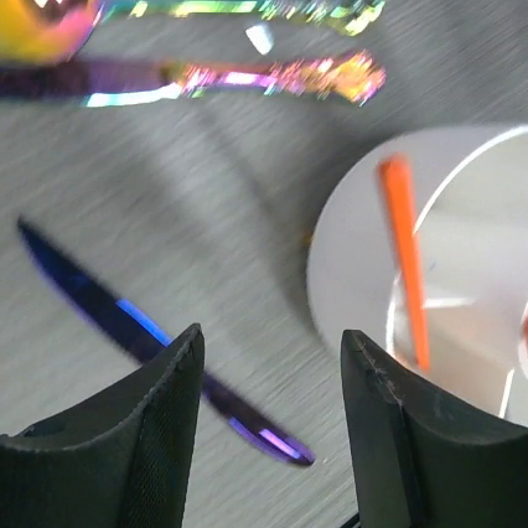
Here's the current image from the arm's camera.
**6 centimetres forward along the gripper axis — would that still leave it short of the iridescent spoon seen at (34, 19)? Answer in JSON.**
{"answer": true}

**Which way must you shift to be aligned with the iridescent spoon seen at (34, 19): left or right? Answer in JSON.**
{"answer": "left"}

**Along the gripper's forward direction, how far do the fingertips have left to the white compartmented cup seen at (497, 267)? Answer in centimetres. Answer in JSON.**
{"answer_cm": 4.6}

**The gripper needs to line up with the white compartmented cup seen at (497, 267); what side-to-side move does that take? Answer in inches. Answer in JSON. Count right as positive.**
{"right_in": 3.5}

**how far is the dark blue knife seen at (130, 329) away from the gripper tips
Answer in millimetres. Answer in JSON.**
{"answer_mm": 116}

